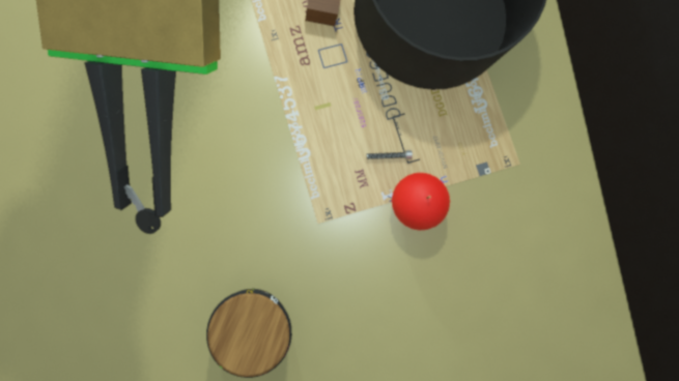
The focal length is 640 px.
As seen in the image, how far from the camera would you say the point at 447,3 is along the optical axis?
0.790 meters

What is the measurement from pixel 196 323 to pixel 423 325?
254 millimetres

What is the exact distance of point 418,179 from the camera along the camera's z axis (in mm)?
704

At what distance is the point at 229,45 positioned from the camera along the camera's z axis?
2.483 feet

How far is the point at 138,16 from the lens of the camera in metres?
0.394

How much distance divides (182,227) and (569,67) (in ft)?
1.668

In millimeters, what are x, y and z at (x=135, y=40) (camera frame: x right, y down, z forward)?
(-130, -95, 402)

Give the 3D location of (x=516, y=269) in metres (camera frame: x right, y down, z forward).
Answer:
(0.206, 0.092, 0.758)

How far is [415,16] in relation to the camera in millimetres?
783

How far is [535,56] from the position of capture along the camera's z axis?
79.9 cm

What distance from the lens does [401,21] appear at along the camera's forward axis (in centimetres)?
78.0

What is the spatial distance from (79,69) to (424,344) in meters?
0.506

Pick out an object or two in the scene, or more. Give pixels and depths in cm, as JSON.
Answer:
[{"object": "jar", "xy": [249, 333], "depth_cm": 59.1}, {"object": "key", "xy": [143, 214], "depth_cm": 46.7}, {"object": "bolt", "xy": [388, 155], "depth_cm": 74.9}]

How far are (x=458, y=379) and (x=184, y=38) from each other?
513 mm

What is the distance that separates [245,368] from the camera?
1.925 ft
